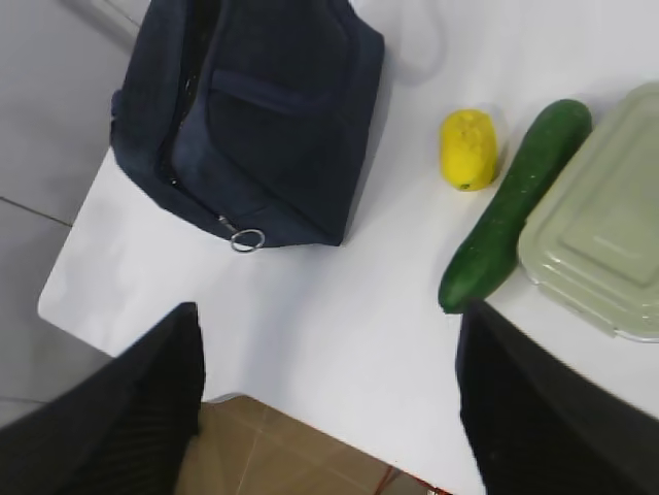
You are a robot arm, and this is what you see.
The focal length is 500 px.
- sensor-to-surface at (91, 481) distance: 6.6 centimeters
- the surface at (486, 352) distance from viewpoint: 9.8 centimeters
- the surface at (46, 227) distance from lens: 115.4 centimeters
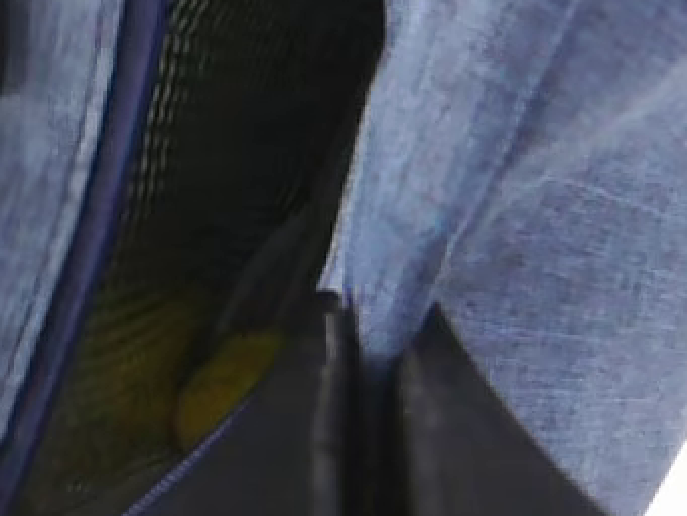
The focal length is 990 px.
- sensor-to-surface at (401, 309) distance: 10.6 centimeters
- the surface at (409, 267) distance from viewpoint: 10.5 centimeters
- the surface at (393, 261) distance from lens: 10.5 centimeters
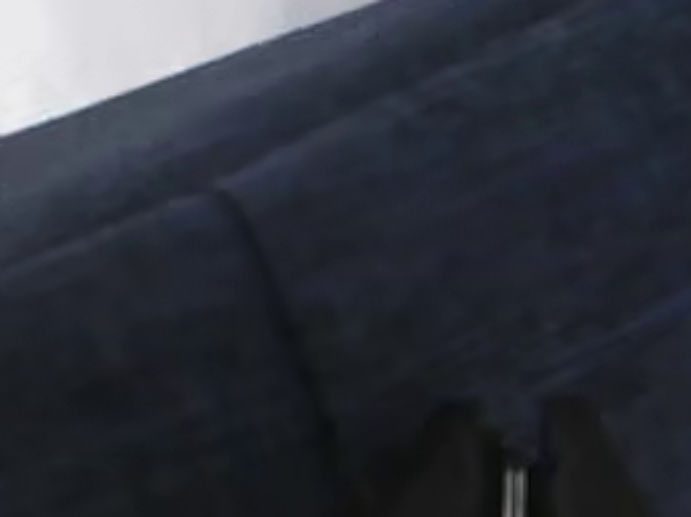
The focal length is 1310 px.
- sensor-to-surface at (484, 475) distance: 10.1 centimeters
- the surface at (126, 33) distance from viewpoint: 44.6 centimeters
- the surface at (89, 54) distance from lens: 48.4 centimeters
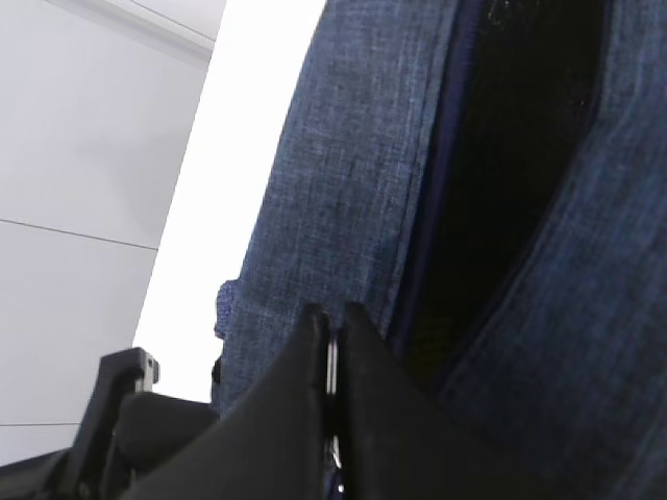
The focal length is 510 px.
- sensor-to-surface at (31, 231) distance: 90.6 centimeters
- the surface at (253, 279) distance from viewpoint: 15.8 centimeters
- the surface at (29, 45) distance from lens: 81.8 centimeters
